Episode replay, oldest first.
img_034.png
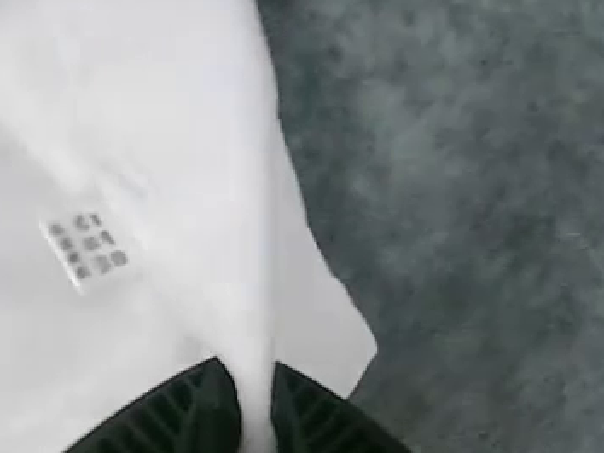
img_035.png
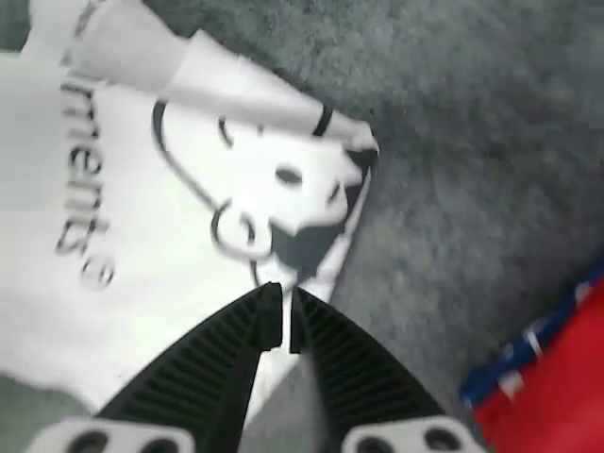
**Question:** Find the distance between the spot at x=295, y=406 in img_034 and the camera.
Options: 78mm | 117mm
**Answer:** 117mm

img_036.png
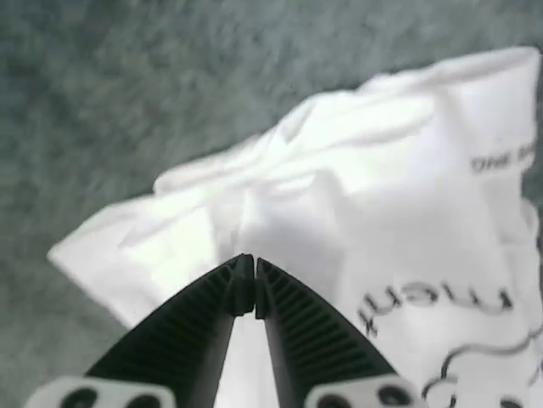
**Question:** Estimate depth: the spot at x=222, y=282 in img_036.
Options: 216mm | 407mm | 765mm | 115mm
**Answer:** 115mm

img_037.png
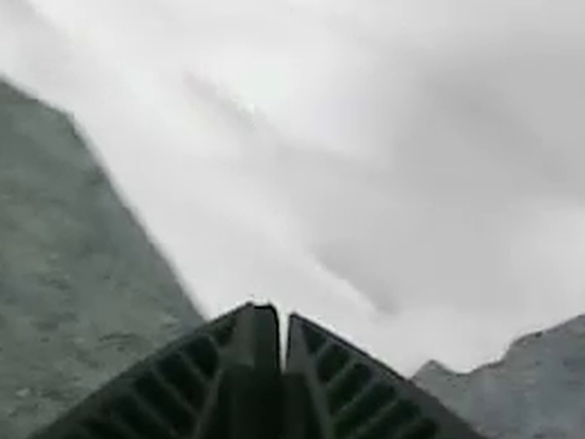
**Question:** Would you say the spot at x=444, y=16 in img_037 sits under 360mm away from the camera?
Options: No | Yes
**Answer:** Yes

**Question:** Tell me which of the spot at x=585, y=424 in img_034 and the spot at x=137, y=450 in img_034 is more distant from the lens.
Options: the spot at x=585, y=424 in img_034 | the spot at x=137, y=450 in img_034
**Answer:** the spot at x=585, y=424 in img_034

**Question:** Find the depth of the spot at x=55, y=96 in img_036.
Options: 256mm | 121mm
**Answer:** 121mm

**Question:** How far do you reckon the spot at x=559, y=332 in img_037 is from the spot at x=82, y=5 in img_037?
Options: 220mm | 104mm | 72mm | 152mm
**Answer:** 104mm

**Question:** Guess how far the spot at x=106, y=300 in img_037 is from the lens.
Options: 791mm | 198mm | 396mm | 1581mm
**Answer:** 198mm

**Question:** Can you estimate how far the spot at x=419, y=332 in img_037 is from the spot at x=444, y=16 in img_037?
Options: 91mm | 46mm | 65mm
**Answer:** 65mm

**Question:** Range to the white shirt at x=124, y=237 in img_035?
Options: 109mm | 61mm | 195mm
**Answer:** 195mm

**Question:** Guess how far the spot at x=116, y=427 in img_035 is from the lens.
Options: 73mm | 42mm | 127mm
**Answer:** 73mm

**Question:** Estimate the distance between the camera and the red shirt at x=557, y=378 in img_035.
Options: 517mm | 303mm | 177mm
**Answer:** 177mm

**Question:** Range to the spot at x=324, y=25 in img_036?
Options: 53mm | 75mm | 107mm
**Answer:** 107mm

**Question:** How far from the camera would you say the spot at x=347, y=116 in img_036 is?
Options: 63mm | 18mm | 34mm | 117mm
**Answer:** 117mm

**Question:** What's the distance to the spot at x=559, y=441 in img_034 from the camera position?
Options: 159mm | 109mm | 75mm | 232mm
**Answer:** 232mm

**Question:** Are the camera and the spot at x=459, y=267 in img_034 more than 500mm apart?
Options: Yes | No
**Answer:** No

